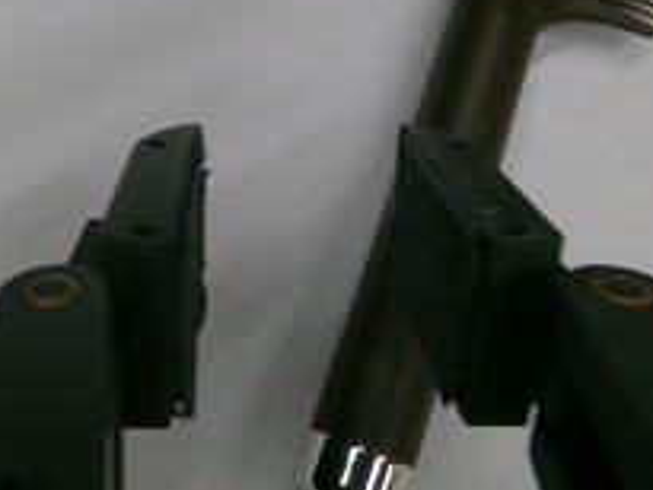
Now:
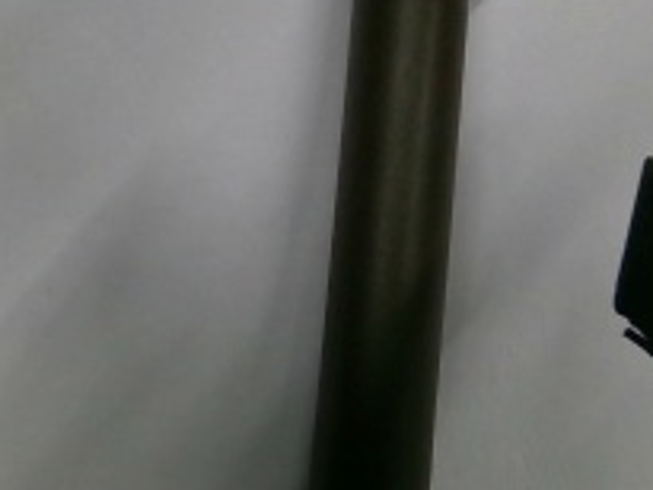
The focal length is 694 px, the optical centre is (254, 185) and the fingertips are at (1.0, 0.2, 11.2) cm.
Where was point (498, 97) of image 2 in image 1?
[541, 133]
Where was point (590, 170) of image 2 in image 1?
[603, 209]
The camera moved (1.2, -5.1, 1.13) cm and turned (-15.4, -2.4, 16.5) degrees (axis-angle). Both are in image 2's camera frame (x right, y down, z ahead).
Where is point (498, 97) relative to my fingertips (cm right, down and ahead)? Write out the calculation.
In image 1: (541, 133)
Lens distortion: small
With the camera's turn undone = (541, 133) rotated by (15.4, 2.4, -16.5) degrees = (541, -158)
Parallax in y = -158 - 97 = -255 px
Pixels from centre = -158 - 185 = -343 px
Depth = (focal length · move down - pixels from centre · move ahead) / parallax = (694 · (-5.1) - (-343) · 1.13) / (-255) = (-3539.4 - (-387.59)) / (-255) = -3151.81 / (-255) = 12.4 cm
Right of the camera = (x - centre x) · depth / focal length = (498 - 254) · 12.4 / 694 = 4.4 cm
Down from the camera = (y - centre y) · depth / focal length = (97 - 185) · 12.4 / 694 = -1.6 cm
From the fingertips = (right, down, depth) - fingertips = (4.4, -1.6, 12.4) - (1.0, 0.2, 11.2) = (3.4, -1.8, 1.2) cm
Would the fingertips close on that exact spot? no
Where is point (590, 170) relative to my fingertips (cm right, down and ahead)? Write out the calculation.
In image 1: (603, 209)
Lens distortion: small
With the camera's turn undone = (603, 209) rotated by (15.4, 2.4, -16.5) degrees = (622, -93)
Parallax in y = -93 - 170 = -263 px
Pixels from centre = -93 - 185 = -278 px
Depth = (focal length · move down - pixels from centre · move ahead) / parallax = (694 · (-5.1) - (-278) · 1.13) / (-263) = (-3539.4 - (-314.14)) / (-263) = -3225.26 / (-263) = 12.3 cm
Right of the camera = (x - centre x) · depth / focal length = (590 - 254) · 12.3 / 694 = 6.0 cm
Down from the camera = (y - centre y) · depth / focal length = (170 - 185) · 12.3 / 694 = -0.3 cm
From the fingertips = (right, down, depth) - fingertips = (6.0, -0.3, 12.3) - (1.0, 0.2, 11.2) = (5.0, -0.5, 1.1) cm
Would the fingertips close on that exact spot? no
